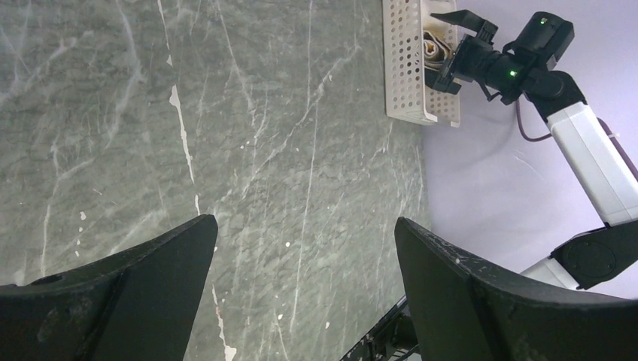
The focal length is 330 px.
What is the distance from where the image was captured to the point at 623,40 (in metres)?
0.57

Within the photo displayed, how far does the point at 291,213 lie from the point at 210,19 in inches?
9.95

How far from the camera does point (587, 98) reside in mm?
612

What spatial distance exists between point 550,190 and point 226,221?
67.3 centimetres

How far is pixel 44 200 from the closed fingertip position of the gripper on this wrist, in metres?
0.23

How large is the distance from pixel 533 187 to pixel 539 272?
0.28m

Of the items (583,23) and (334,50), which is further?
(583,23)

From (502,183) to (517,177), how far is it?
36mm

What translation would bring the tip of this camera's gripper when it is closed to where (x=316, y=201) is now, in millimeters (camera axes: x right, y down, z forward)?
(3, 11, 335)

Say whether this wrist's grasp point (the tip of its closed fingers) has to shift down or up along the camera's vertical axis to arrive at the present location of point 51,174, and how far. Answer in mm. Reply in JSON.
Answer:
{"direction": "up", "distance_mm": 24}

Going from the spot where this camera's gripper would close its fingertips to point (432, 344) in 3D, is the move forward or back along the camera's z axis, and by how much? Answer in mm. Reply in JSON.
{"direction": "back", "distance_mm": 49}

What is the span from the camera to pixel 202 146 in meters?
0.35

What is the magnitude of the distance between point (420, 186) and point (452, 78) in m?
0.26

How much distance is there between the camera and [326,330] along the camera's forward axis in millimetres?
498

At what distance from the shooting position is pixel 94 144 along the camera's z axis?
0.890ft

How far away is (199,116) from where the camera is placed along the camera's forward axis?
1.130ft

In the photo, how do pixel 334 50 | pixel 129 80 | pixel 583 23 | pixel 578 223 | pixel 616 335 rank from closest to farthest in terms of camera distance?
pixel 616 335 < pixel 129 80 < pixel 334 50 < pixel 583 23 < pixel 578 223

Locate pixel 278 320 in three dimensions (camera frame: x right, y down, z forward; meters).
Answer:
(-0.052, 0.181, 0.426)

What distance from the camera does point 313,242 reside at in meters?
0.48

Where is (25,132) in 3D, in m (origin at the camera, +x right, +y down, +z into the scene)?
(-0.217, -0.037, 0.238)

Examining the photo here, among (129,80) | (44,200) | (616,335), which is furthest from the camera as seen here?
(129,80)

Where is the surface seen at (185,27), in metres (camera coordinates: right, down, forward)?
(-0.137, -0.160, 0.333)

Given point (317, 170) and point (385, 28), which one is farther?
point (385, 28)

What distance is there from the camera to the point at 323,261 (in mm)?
495

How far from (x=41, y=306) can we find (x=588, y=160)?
60.0cm

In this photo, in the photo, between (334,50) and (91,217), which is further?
(334,50)

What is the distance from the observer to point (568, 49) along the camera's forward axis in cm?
61.6
